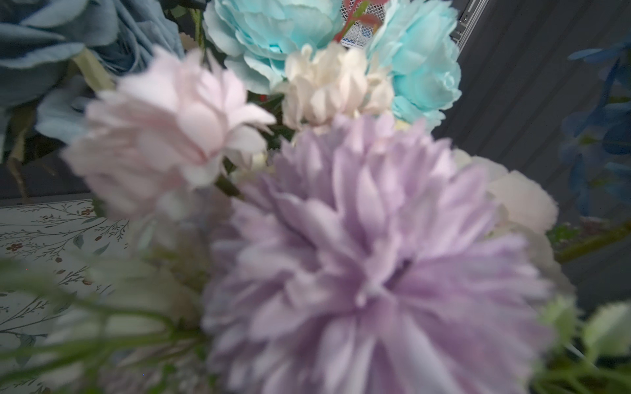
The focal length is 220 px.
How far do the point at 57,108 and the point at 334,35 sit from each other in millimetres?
130

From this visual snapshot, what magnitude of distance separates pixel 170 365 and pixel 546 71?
0.799 meters

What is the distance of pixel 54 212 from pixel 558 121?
3.441ft

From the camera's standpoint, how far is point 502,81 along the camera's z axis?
58.5cm

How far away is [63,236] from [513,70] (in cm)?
101.6

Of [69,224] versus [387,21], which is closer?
[387,21]

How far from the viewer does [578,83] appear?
0.476 metres

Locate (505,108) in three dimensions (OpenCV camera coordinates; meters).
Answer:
(0.503, -0.220, 0.586)

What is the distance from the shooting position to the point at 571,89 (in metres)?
0.484

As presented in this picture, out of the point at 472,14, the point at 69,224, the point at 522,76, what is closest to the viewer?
the point at 69,224

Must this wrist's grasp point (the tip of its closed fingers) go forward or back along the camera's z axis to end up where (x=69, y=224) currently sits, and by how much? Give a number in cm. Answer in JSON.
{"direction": "forward", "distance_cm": 29.2}

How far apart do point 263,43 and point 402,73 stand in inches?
2.70

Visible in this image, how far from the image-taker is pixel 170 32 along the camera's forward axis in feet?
0.391

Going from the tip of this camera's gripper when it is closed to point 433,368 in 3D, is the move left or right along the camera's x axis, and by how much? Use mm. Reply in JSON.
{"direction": "right", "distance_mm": 21}

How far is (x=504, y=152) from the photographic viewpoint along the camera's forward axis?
0.597 meters

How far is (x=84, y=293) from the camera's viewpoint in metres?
0.319

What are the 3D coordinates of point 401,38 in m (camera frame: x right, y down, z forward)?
(0.038, -0.066, 0.099)

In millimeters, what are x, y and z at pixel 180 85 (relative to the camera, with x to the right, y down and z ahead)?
(-36, -27, 58)

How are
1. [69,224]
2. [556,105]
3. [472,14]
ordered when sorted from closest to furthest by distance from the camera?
[69,224]
[556,105]
[472,14]

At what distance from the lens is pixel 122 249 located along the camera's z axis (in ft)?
1.243

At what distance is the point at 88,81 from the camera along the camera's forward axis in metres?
0.084

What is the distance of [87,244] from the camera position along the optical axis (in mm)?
370

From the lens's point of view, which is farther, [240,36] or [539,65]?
[539,65]

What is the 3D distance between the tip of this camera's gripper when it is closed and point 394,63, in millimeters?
116

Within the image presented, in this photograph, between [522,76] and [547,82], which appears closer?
[547,82]

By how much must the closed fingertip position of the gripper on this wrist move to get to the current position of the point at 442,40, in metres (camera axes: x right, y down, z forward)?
(0.057, -0.116, 0.005)

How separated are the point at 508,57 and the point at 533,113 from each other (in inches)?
6.01
